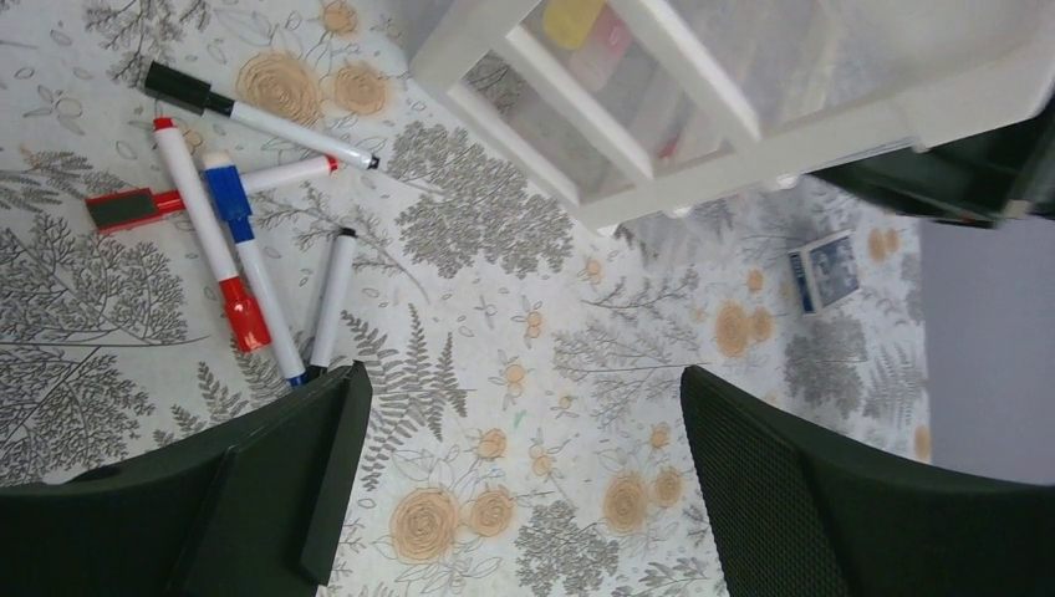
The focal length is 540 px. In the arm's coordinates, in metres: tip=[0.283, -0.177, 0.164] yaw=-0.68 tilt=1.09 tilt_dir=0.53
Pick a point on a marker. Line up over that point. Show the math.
Marker: at (169, 86)
Where the gripper would land: (360, 366)
Error right in the image ~ -0.092 m
Error up in the image ~ 0.123 m
Image right, in the arm's axes = (cos(yaw), sin(yaw)) = (cos(-0.68), sin(-0.68)) = (0.778, -0.629)
Image up, in the arm's axes = (-sin(yaw), cos(yaw)) = (0.629, 0.778)
Move = error right * image right + error up * image up = -0.092 * (0.778, -0.629) + 0.123 * (0.629, 0.778) = (0.006, 0.154) m
Target = tip + move = (0.283, -0.177) + (0.006, 0.154) = (0.289, -0.023) m
Distance to move = sqrt(0.006**2 + 0.154**2) = 0.154 m
Lined up already (within 0.02 m)? 0.154 >= 0.02, so no
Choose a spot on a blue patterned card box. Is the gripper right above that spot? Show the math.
Blue patterned card box: at (822, 260)
Where the gripper would land: (360, 366)
Error right in the image ~ 0.419 m
Error up in the image ~ 0.097 m
Image right, in the arm's axes = (cos(yaw), sin(yaw)) = (cos(-0.68), sin(-0.68)) = (0.778, -0.629)
Image up, in the arm's axes = (-sin(yaw), cos(yaw)) = (0.629, 0.778)
Move = error right * image right + error up * image up = 0.419 * (0.778, -0.629) + 0.097 * (0.629, 0.778) = (0.387, -0.188) m
Target = tip + move = (0.283, -0.177) + (0.387, -0.188) = (0.670, -0.365) m
Distance to move = sqrt(0.387**2 + (-0.188)**2) = 0.430 m
Lined up (within 0.02 m)? 0.430 >= 0.02, so no
